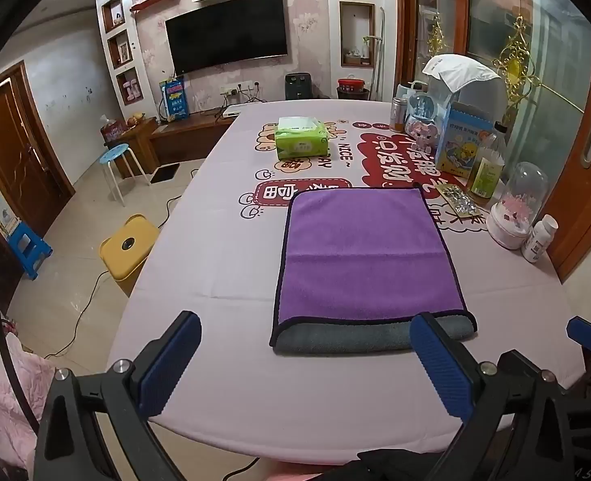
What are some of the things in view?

A table, purple cloth, tissue pack, bottles, stools, television and door

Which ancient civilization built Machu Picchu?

The Inca

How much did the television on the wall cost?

The photo can't show what the television cost.

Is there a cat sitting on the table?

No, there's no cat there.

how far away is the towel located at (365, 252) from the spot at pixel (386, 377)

0.206 m

